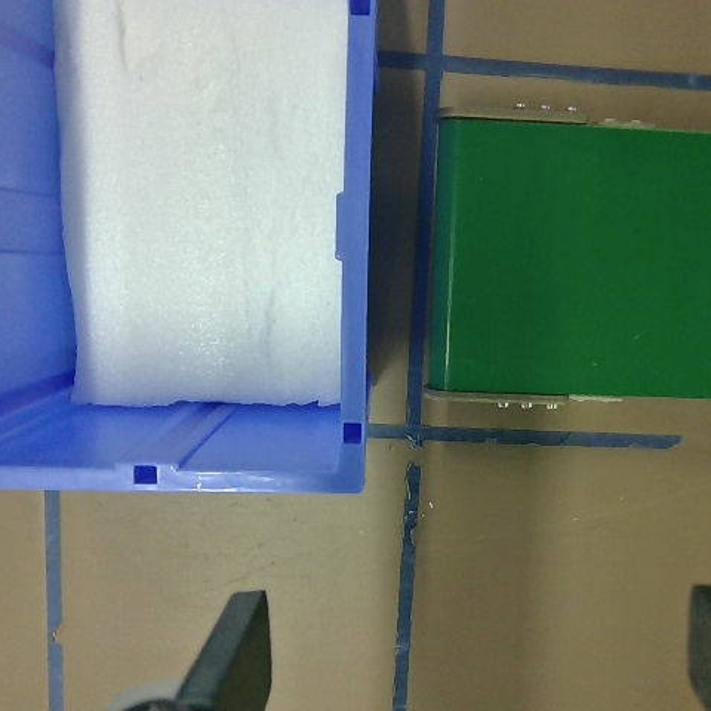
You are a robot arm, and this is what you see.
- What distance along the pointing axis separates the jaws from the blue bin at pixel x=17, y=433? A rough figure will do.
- 20 centimetres
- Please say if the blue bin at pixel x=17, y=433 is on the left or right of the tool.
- Left
